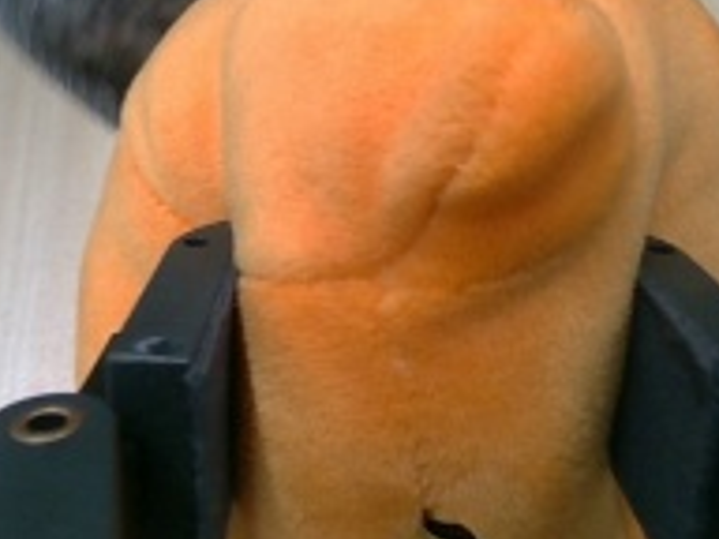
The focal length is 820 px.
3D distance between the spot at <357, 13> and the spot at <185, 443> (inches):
1.8
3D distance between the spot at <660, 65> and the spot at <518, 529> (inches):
2.1
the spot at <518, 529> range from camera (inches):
3.3
